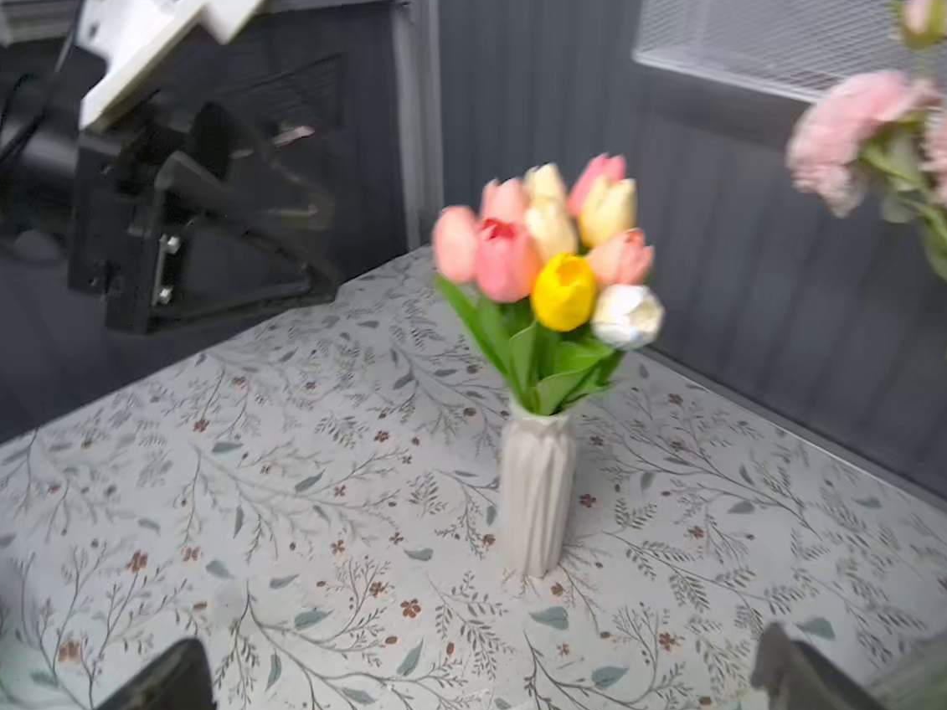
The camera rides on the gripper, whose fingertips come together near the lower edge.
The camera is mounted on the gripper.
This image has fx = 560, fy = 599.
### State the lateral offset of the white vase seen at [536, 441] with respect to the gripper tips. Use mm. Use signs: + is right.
25

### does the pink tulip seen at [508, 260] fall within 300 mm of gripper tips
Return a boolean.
true

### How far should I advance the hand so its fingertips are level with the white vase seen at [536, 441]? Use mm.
285

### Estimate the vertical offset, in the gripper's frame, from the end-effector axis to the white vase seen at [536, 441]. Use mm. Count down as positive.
155

